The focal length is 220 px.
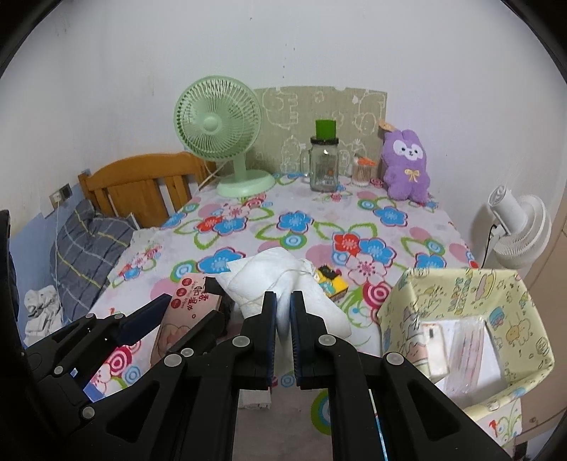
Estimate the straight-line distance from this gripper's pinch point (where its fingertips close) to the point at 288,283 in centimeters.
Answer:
1.3

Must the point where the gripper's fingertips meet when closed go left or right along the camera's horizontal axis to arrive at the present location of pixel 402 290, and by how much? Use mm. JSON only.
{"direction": "right", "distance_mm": 114}

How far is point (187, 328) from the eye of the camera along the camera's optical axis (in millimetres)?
133

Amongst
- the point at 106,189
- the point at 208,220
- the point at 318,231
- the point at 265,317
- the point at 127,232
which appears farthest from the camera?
the point at 106,189

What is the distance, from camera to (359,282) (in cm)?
31.0

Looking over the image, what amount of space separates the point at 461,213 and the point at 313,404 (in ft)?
2.713

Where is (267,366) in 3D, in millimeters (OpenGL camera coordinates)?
(-5, -44, -70)

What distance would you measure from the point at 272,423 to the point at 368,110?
2.356 feet

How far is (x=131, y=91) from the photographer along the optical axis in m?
0.554

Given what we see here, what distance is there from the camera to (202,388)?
2.11 inches

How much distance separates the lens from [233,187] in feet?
1.900

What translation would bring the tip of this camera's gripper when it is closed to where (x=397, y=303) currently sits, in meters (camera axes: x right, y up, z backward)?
(0.113, -0.023, -0.060)

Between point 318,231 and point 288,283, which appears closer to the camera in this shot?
point 288,283

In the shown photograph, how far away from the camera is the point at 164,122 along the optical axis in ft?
2.081

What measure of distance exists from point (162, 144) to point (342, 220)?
71.6cm

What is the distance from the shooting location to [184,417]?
0.174ft

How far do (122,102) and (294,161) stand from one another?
785mm

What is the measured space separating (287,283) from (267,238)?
28.8 centimetres

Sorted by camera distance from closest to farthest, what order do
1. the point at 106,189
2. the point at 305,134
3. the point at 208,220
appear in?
the point at 208,220 < the point at 305,134 < the point at 106,189

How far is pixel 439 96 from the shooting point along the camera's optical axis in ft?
1.351

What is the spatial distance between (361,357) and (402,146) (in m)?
0.593

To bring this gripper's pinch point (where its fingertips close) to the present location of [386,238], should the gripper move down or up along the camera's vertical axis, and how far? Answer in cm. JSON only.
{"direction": "up", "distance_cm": 4.7}

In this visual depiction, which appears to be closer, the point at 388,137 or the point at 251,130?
the point at 251,130

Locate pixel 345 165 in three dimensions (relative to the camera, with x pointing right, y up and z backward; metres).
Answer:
(0.200, 0.245, -0.637)

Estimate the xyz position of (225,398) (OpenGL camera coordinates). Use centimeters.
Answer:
(-1.7, -4.6, -5.1)

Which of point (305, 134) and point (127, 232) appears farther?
point (127, 232)

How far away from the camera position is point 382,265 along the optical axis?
33.2 cm
